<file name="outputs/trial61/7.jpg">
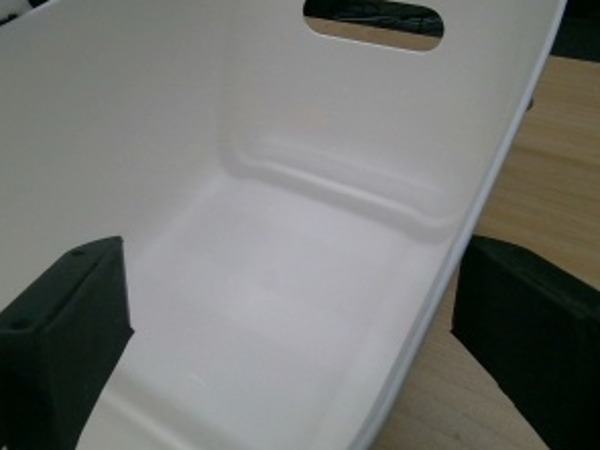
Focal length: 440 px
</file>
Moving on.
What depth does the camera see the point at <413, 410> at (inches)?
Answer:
Somewhere near 8.3 inches.
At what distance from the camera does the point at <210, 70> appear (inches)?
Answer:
Roughly 11.3 inches from the viewpoint.
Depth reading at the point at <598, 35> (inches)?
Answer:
I'd estimate 66.8 inches.
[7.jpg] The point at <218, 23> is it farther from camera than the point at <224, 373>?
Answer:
Yes
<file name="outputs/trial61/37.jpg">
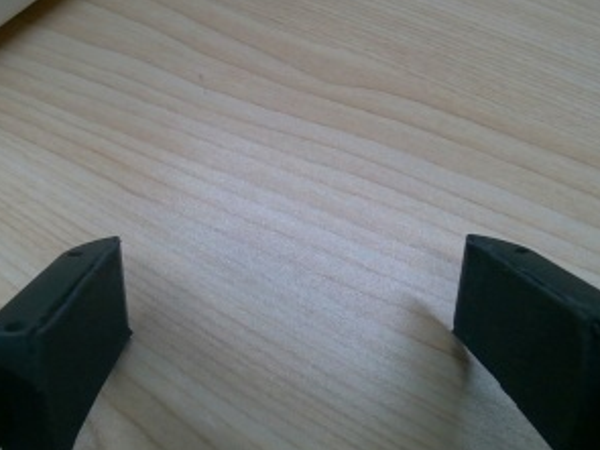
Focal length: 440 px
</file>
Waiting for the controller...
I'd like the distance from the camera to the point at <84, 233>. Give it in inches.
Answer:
That's 4.4 inches.
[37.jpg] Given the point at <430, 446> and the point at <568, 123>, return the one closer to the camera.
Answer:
It looks like the point at <430, 446> is nearer.
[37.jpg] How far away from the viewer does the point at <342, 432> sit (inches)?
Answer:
About 3.7 inches.
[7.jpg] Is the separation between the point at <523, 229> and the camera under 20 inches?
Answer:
Yes
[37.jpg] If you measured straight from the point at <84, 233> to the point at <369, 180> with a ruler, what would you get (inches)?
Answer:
Best guess: 3.2 inches.
